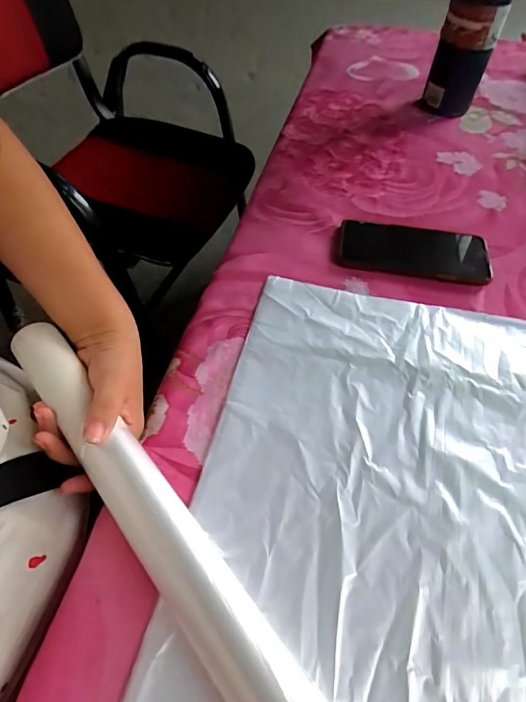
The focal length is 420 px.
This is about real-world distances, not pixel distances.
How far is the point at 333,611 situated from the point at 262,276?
309 millimetres

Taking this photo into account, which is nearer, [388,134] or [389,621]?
[389,621]

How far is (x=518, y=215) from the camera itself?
0.52 m

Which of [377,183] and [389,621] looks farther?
[377,183]

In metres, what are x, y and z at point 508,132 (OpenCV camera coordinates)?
(0.364, -0.323, 0.626)

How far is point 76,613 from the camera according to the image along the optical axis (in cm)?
26.8

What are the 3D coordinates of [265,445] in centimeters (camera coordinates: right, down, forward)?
(0.2, 7.5, 33.5)

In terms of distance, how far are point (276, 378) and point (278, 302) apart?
0.09 metres

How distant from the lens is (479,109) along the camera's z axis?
66.8 centimetres

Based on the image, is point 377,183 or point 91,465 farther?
point 377,183

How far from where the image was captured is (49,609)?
0.29 m

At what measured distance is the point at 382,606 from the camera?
0.27 m

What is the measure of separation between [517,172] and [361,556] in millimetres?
549

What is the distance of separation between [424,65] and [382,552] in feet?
2.71

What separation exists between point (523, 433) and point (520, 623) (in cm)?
13.8

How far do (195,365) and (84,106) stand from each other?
1.84 m

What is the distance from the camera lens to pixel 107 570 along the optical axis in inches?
11.18

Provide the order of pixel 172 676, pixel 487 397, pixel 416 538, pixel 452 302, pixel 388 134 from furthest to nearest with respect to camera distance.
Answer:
1. pixel 388 134
2. pixel 452 302
3. pixel 487 397
4. pixel 416 538
5. pixel 172 676

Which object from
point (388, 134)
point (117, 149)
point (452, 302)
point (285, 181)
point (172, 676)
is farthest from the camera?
point (117, 149)

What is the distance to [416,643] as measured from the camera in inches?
10.21

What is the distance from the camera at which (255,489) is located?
1.029 ft

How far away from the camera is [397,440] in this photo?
341 millimetres

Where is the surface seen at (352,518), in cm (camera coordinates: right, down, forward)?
(6.4, 12.1, 30.6)
